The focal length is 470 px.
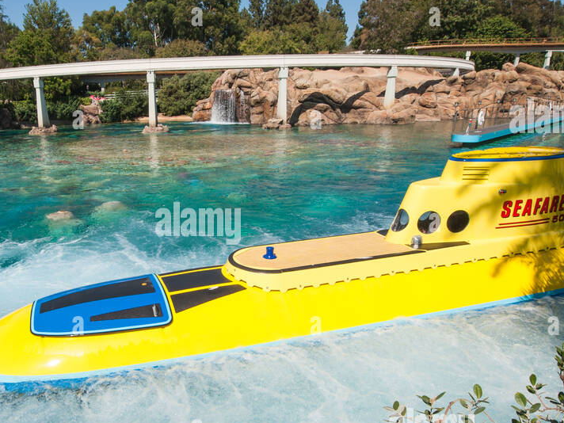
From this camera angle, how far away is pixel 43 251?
693 inches

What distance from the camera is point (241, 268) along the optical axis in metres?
11.5

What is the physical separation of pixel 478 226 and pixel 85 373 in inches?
407

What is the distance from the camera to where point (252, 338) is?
10822 mm

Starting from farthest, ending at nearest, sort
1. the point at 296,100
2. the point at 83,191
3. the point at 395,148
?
the point at 296,100, the point at 395,148, the point at 83,191

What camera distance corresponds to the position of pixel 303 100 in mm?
64878

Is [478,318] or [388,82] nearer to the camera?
[478,318]

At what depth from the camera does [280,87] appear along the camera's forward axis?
199 feet

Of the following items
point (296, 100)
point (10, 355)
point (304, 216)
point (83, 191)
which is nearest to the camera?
point (10, 355)

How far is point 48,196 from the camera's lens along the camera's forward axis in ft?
86.2

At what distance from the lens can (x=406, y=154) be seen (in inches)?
1600

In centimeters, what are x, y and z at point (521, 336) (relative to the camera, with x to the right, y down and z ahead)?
(578, 315, 1272)

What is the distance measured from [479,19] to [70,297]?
3659 inches

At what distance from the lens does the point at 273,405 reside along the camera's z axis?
9395mm

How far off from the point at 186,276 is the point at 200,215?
11.8 meters

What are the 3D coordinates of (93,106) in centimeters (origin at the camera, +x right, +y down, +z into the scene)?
(-2950, -1630, 7171)

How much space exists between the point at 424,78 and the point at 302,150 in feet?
115

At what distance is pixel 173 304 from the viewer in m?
10.7

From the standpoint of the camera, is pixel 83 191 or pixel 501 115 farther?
pixel 501 115

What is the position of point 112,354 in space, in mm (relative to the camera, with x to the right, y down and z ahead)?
(-3713, 3118, 9657)

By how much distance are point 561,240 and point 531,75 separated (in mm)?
68808

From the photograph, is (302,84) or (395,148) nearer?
(395,148)

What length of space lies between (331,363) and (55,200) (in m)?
20.6
